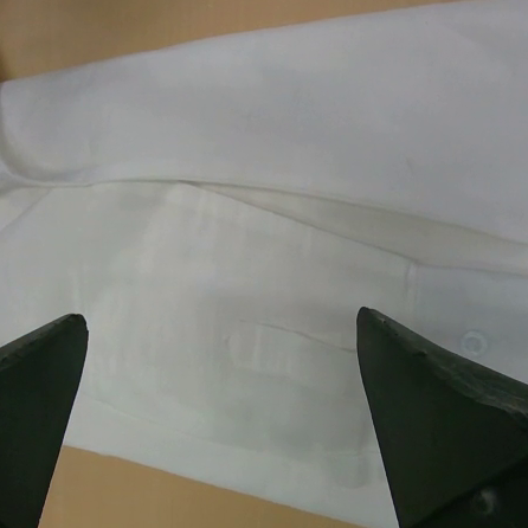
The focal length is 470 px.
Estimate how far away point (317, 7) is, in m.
0.236
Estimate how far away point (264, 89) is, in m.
0.250
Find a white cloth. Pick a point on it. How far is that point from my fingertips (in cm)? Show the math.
Where the fingertips would meet: pixel (220, 322), depth ≈ 14.9 cm
White cloth: pixel (462, 115), depth ≈ 20.6 cm
Forward = object depth - fingertip depth = 20.6 - 14.9 = 5.7 cm
Right of the fingertips ≈ 10.5 cm
Down from the fingertips ≈ -8.4 cm
Total distance = √(forward² + right² + down²) = √(5.7² + 10.5² + (-8.4)²) = 14.6 cm
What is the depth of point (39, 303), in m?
0.348
